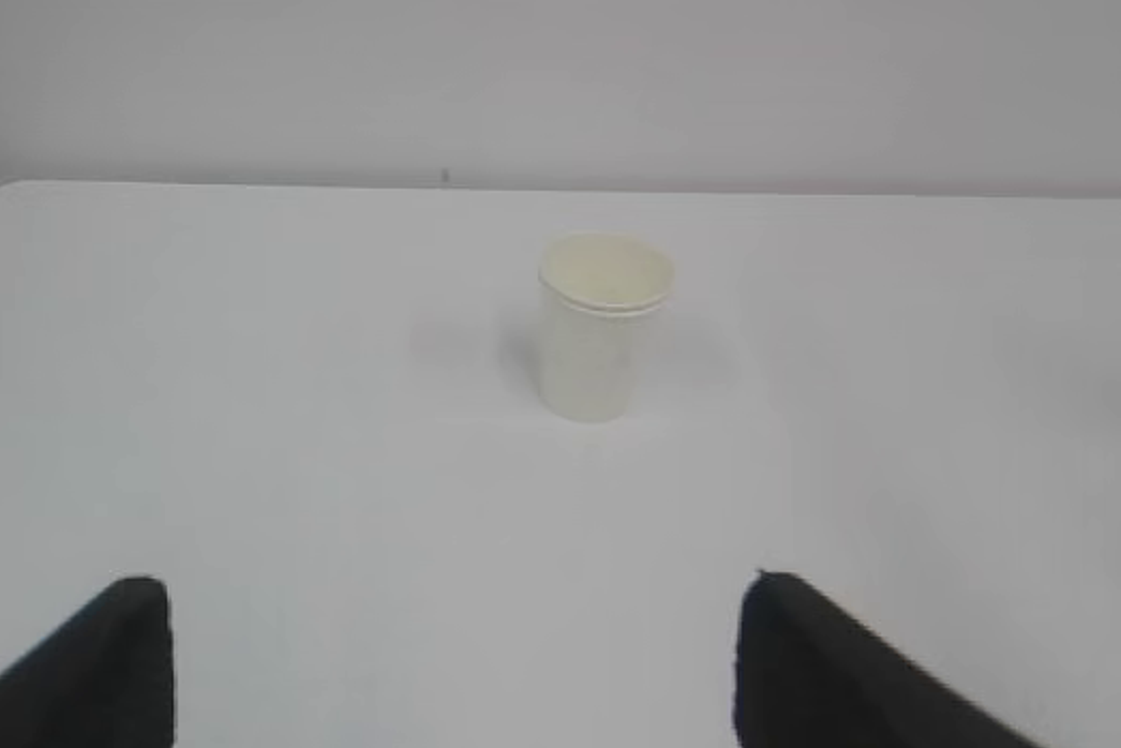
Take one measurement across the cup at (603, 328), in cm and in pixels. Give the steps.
True span: about 10.3 cm
Edge pixels: (601, 421), (607, 235)
Span in pixels = sqrt((607 - 601)^2 + (421 - 235)^2) = 186 px
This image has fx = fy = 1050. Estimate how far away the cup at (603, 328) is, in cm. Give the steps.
Distance from the camera = focal length * true span / span in pixels = 1050 * 10.3 / 186 = 58.1 cm
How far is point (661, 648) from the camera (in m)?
0.466
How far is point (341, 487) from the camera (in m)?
0.536
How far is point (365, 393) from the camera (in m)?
0.595
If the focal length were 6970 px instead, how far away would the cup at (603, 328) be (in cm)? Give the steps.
Distance from the camera = focal length * true span / span in pixels = 6970 * 10.3 / 186 = 386.0 cm
